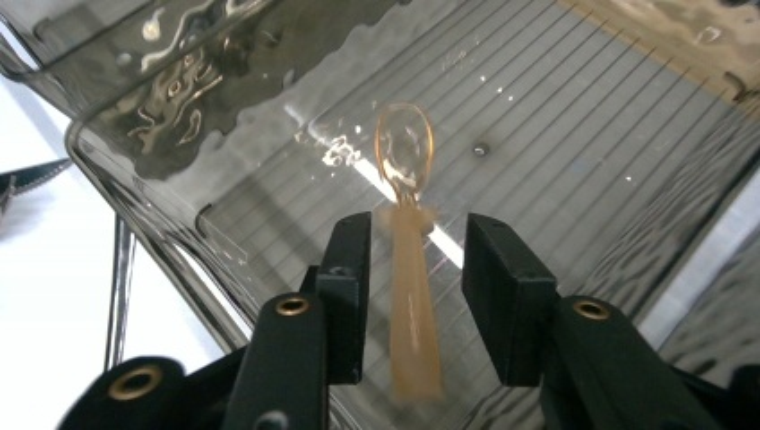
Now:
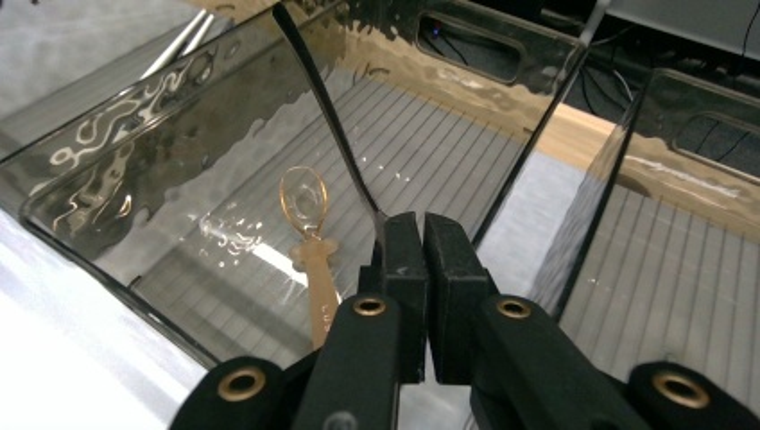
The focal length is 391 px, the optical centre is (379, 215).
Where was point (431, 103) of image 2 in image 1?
[590, 20]
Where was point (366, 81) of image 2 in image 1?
out of view
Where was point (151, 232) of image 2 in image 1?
[224, 155]
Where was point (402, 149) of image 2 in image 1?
[539, 84]
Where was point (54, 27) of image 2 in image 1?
out of view
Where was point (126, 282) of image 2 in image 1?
[194, 211]
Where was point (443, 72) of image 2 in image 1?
out of view
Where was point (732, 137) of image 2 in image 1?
out of view
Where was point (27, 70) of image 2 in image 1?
out of view
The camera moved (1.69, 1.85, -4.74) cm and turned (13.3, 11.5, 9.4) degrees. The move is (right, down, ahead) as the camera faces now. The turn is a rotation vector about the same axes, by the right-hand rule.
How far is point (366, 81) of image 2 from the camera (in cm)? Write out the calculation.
In image 1: out of view, so can't triangulate
Depth ≈ 32.3 cm
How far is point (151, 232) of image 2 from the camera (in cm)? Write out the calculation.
In image 1: (224, 155)
Lens distortion: small
Without the rotation = (224, 155) rotated by (-13.3, -11.5, -9.4) degrees = (123, 281)
Disparity in y = 281 - 232 = 49 px
Pixels from centre = 281 - 215 = 66 px
Depth = (focal length · move down - pixels from centre · move ahead) / disparity = (391 · 1.85 - 66 · (-4.74)) / 49 = (723.35 - (-312.84)) / 49 = 1036.19 / 49 = 21.1 cm
